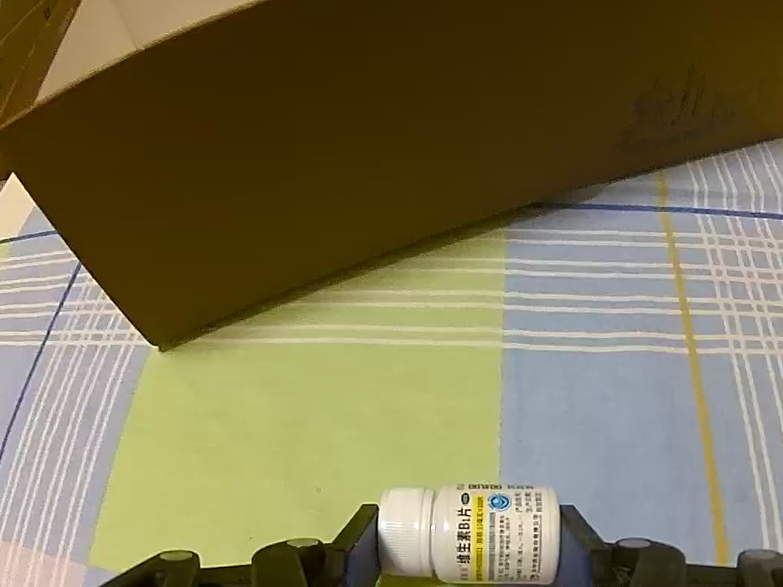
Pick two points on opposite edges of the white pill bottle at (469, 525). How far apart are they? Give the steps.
Real size ≈ 2.6 cm
Opposite edges: (468, 585), (470, 485)
Size in pixels = √((470 − 468)² + (585 − 485)²) = 100 px
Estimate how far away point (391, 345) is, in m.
0.21
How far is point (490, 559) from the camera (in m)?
0.14
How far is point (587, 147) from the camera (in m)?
0.22
